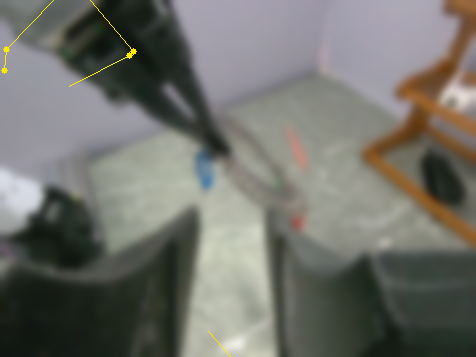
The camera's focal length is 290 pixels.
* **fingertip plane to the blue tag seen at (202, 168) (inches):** 4
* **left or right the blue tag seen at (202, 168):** left
